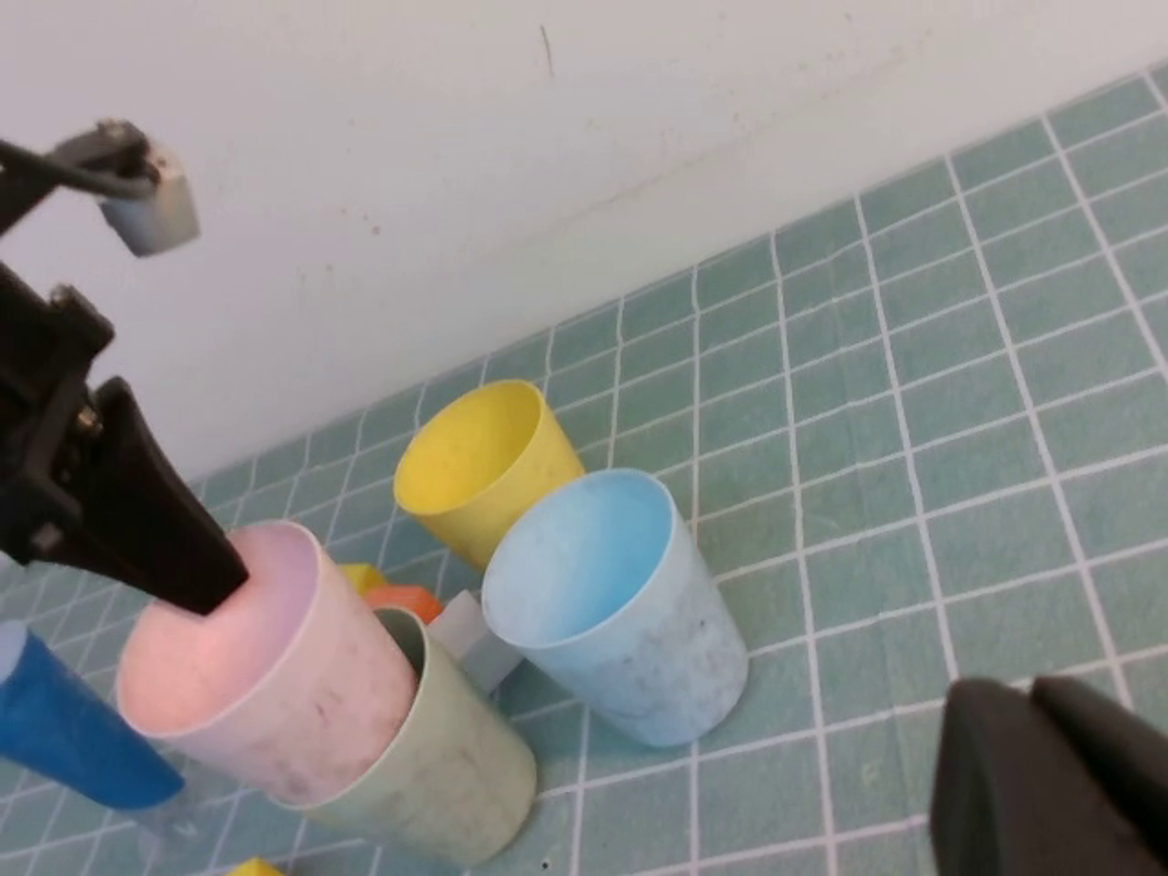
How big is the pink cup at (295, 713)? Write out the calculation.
Actual size ≈ 7.6 cm
Opposite edges: (209, 616), (354, 780)
Apparent size = √((354 − 209)² + (780 − 616)²) = 219 px
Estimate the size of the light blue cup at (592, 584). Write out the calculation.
Actual size ≈ 10.4 cm
Opposite edges: (548, 496), (671, 743)
Apparent size = √((671 − 548)² + (743 − 496)²) = 276 px
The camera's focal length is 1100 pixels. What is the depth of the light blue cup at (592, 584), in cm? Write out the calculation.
Depth = focal length × actual size / apparent size = 1100 × 10.4 / 276 = 41.4 cm
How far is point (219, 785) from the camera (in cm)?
55.3
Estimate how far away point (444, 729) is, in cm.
38.6
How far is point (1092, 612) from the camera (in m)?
0.38
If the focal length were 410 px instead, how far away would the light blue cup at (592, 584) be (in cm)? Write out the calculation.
Depth = focal length × actual size / apparent size = 410 × 10.4 / 276 = 15.4 cm
